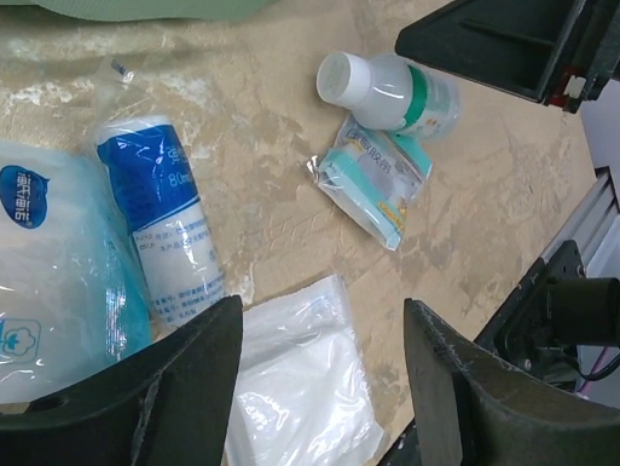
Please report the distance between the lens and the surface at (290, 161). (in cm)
26.7 cm.
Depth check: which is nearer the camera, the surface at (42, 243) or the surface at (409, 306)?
The surface at (409, 306).
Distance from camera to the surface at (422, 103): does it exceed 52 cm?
No.
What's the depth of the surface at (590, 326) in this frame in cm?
39.7 cm.
